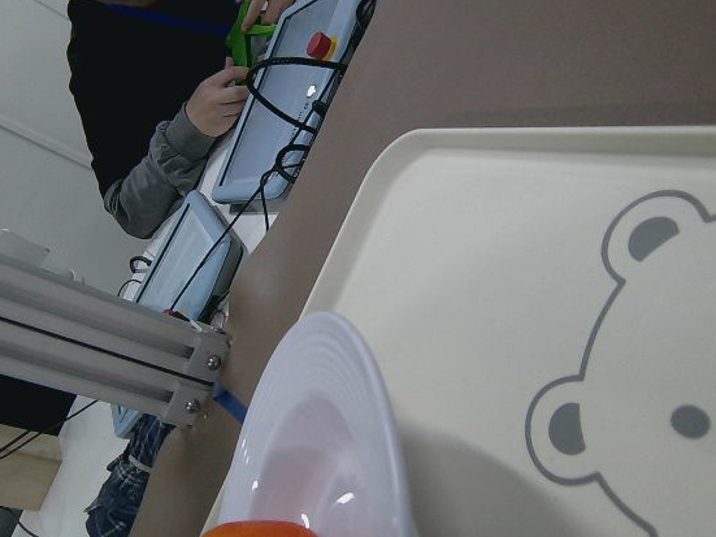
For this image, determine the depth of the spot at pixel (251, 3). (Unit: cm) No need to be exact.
Around 91 cm.
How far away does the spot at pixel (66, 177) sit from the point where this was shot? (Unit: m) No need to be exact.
Approximately 2.03 m.
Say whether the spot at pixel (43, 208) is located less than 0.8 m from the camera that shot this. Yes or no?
no
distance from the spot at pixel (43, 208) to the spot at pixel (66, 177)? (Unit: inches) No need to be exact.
It comes to 5 in.
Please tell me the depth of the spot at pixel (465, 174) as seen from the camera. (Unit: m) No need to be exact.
It's about 0.29 m away.
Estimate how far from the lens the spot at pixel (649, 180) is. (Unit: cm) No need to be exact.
That's 21 cm.
